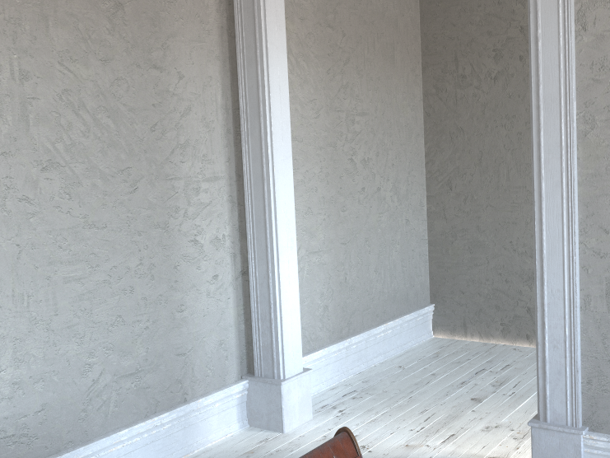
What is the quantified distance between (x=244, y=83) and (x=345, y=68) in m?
1.24

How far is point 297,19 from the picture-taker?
15.7ft

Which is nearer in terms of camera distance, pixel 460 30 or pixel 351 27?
pixel 351 27

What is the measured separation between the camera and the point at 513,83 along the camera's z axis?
18.6 feet

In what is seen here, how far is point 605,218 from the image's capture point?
121 inches

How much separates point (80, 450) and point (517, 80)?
161 inches

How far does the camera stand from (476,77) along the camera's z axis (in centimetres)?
585

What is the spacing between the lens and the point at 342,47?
17.1ft

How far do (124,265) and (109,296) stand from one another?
0.17 metres

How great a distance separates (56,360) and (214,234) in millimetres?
1144

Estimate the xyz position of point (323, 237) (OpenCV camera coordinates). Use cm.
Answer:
(13, 6, 506)

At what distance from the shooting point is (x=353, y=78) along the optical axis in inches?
210

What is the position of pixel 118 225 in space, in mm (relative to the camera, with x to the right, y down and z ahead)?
(-914, -19, 3703)

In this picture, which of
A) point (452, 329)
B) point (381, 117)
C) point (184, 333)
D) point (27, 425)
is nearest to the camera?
point (27, 425)

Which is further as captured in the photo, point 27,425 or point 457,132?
point 457,132

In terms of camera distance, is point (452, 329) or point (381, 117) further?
point (452, 329)

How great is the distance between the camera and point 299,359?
4.40 meters

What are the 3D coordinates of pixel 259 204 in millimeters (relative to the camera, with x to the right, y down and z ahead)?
(-258, -140, 4248)

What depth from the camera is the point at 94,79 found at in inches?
141

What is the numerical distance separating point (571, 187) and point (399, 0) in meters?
3.21

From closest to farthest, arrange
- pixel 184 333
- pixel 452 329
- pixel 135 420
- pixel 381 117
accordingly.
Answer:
pixel 135 420
pixel 184 333
pixel 381 117
pixel 452 329

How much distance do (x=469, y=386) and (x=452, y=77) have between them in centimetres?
258

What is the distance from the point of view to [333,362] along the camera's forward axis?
514cm
